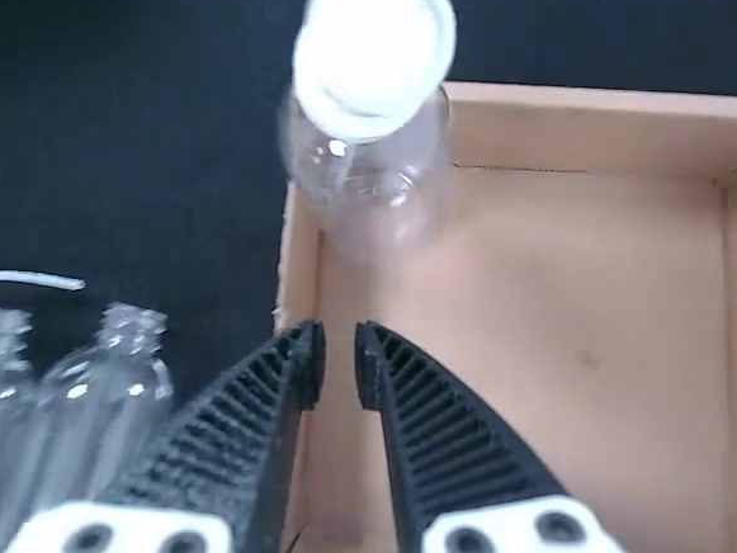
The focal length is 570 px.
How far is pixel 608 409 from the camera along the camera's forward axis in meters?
0.205

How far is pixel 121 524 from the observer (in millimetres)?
79

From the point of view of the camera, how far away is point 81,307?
0.703 ft

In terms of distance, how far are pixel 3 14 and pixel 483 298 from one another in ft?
0.719

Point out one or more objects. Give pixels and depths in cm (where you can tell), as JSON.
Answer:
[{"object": "cardboard box", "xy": [586, 346], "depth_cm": 20.7}, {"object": "capped bottle", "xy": [374, 52]}]

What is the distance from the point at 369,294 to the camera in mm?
212

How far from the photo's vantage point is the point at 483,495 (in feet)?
0.287

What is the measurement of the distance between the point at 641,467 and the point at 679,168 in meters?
0.105

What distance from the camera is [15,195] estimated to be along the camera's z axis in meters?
0.219

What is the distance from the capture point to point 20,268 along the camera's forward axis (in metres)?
0.217

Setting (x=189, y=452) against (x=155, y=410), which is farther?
(x=155, y=410)

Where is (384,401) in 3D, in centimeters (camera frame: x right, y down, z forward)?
(0.3, 2.4, 11.2)

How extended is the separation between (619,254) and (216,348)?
0.493ft

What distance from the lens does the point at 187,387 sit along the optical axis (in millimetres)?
210

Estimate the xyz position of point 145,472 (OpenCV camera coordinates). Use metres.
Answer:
(-0.035, 0.030, 0.091)

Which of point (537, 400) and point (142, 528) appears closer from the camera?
point (142, 528)

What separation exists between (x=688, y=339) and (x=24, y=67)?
10.58 inches
